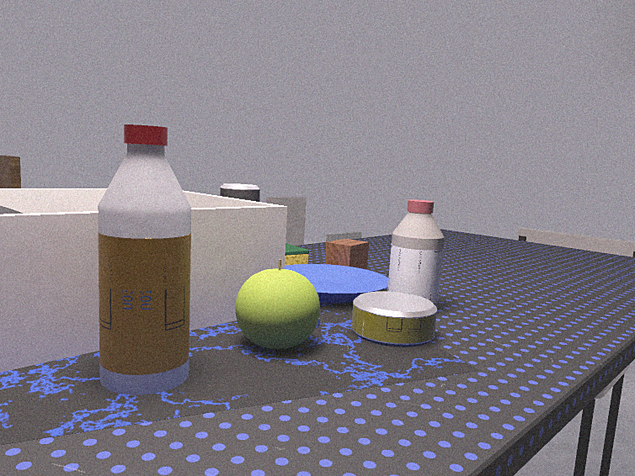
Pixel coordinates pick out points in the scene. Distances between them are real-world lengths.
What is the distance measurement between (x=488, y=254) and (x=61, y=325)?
0.858m

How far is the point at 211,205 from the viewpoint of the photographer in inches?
26.26

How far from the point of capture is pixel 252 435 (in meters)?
0.327

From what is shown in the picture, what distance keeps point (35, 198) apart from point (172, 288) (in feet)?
1.170

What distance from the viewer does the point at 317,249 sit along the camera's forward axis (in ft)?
3.345

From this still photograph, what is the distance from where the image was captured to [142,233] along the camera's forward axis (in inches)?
13.97

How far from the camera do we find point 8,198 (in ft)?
1.985

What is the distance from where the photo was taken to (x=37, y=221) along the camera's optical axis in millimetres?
399

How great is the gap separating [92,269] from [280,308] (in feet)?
0.528

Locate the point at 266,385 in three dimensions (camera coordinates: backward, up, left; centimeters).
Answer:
(-39.8, -11.3, 3.9)

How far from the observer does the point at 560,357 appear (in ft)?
1.623

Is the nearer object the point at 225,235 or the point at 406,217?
the point at 225,235

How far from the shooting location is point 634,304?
2.365ft

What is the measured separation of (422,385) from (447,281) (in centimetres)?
40.4

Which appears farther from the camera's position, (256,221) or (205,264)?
(256,221)

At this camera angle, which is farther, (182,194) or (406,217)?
(406,217)

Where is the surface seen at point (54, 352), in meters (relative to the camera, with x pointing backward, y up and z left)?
(-0.422, -0.094, 0.214)
